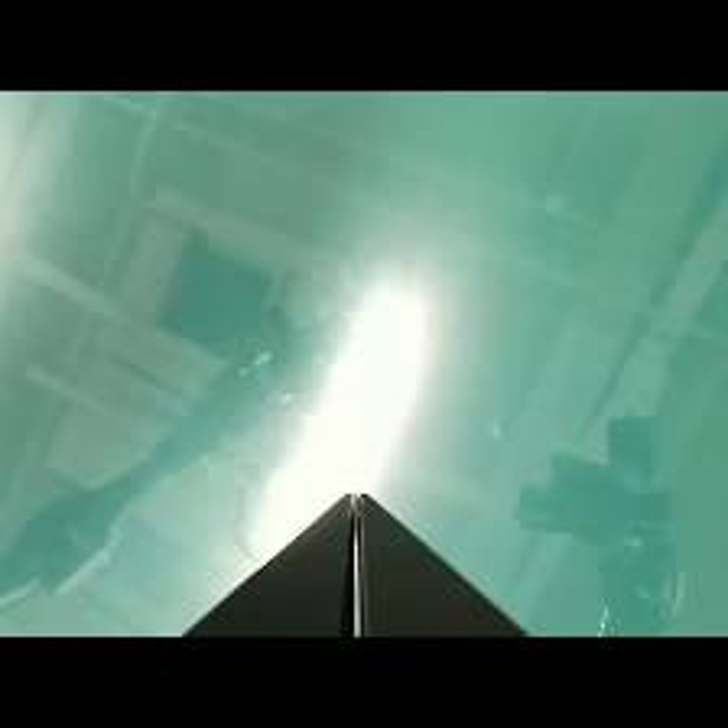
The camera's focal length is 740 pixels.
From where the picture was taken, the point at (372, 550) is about 13.5 centimetres away.
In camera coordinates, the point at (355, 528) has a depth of 14.7 centimetres.
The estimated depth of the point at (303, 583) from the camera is 11.9 centimetres.
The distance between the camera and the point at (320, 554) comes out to 13.2 centimetres.
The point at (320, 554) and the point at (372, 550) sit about 1.0 centimetres from each other.
